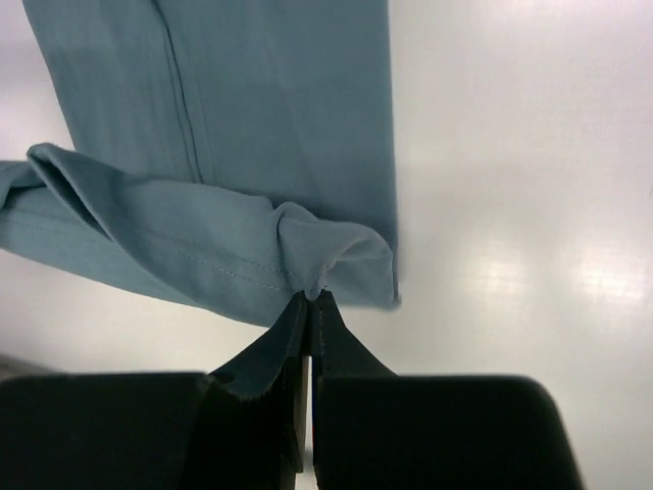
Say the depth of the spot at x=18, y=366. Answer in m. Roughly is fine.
0.47 meters
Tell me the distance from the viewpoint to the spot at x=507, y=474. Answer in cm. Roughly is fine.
3 centimeters
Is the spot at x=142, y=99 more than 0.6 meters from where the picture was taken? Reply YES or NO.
NO
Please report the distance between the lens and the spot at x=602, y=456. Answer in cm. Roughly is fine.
25 centimeters
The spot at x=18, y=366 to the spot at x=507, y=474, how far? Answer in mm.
593 millimeters
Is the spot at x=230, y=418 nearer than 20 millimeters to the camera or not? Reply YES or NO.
NO
